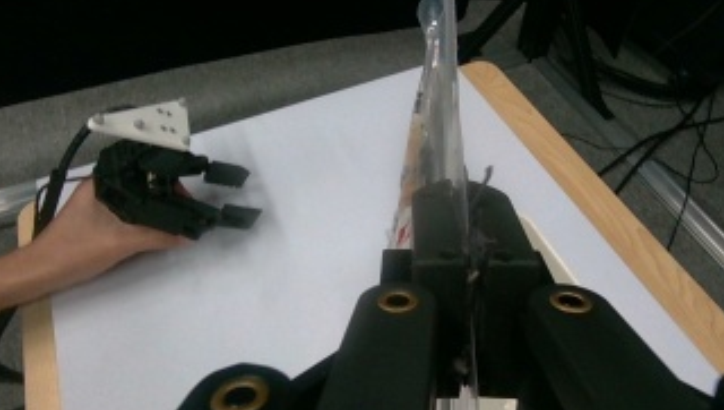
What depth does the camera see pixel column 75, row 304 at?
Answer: Depth: 46.1 centimetres.
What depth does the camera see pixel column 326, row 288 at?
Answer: Depth: 45.8 centimetres.
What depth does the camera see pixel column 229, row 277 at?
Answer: Depth: 46.9 centimetres.
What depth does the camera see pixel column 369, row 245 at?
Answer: Depth: 48.3 centimetres.
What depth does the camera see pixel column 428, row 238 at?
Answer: Depth: 8.6 centimetres.
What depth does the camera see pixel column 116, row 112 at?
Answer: Depth: 37.9 centimetres.
